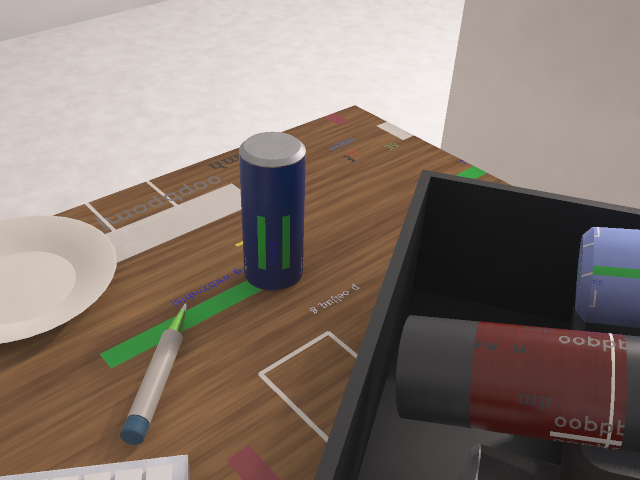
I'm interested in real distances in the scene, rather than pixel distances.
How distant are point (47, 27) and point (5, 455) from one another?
272.9 cm

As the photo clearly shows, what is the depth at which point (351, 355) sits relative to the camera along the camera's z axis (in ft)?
1.72

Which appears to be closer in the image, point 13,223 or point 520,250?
point 520,250

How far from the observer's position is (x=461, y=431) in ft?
1.52

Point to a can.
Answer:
(272,209)

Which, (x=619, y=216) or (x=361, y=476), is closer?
(x=361, y=476)

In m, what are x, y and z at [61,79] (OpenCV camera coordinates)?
(-0.942, -0.585, 2.390)

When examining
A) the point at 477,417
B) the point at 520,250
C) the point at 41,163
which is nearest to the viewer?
the point at 477,417

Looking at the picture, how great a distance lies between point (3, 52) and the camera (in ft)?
8.44

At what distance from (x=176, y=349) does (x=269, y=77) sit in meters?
2.08

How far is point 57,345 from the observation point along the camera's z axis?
0.52 meters

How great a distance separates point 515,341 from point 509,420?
41 millimetres

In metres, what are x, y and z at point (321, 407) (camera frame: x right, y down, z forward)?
(0.001, 0.123, 0.481)

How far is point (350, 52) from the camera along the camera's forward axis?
8.861 ft

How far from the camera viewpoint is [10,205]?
1745 mm

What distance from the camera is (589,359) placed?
33.3 cm

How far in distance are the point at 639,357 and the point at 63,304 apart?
0.43 meters

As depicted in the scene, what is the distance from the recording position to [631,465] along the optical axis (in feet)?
1.24
